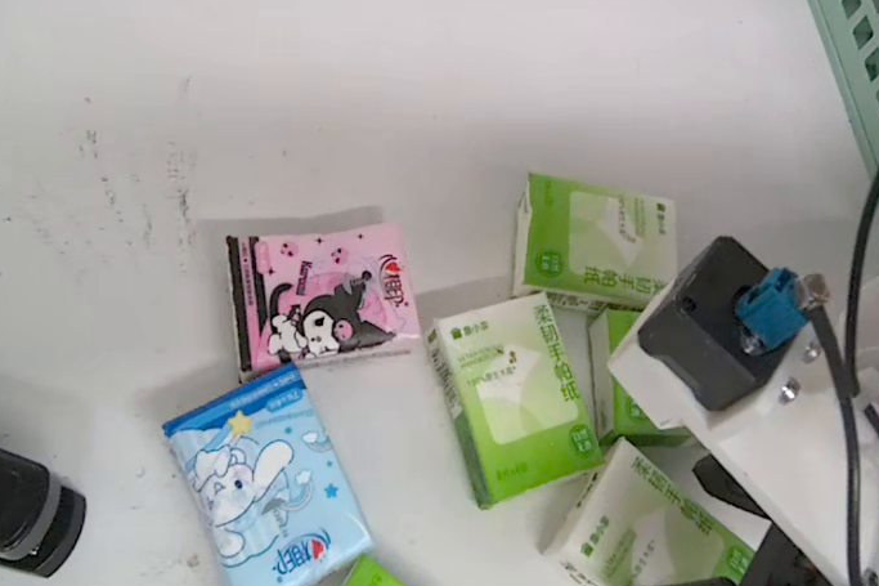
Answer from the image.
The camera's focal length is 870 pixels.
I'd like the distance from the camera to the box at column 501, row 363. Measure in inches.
Looks like 14.2 inches.

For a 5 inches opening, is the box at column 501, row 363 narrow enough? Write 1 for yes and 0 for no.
1

